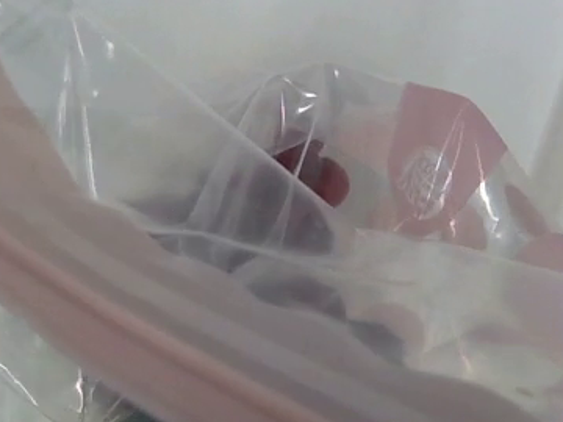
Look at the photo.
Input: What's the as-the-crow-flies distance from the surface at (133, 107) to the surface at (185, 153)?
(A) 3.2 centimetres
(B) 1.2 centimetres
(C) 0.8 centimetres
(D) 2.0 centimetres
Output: A
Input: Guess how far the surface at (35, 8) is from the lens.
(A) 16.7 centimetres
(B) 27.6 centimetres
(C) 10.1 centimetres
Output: B
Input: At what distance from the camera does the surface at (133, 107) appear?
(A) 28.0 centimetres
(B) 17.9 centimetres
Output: A
